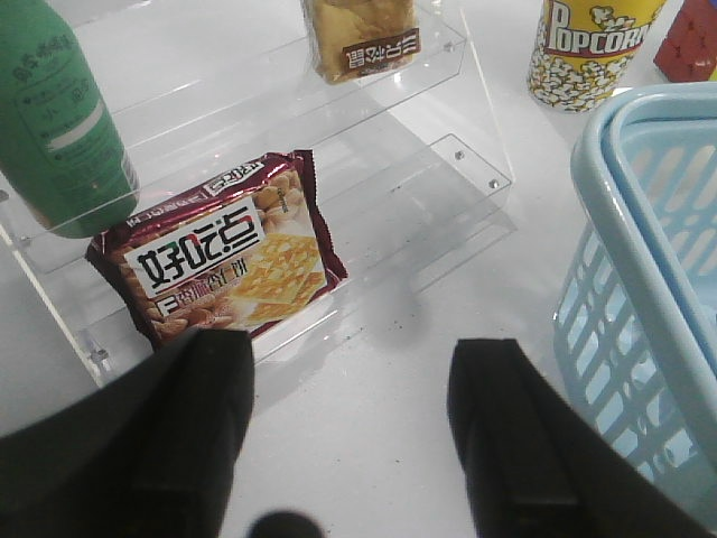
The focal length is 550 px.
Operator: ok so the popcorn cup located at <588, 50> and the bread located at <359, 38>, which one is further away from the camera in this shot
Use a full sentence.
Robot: Measured from the camera, the farther of the popcorn cup located at <588, 50> and the bread located at <359, 38> is the popcorn cup.
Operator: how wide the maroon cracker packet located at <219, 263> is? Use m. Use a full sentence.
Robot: The real width of the maroon cracker packet located at <219, 263> is roughly 0.136m.
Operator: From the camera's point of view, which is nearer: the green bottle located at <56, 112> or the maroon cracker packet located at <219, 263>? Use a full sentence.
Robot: In the comparison between the green bottle located at <56, 112> and the maroon cracker packet located at <219, 263>, the closer to the camera is the green bottle.
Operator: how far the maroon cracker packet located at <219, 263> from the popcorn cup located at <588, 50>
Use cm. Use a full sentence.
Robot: The Euclidean distance from the maroon cracker packet located at <219, 263> to the popcorn cup located at <588, 50> measures 39.2cm.
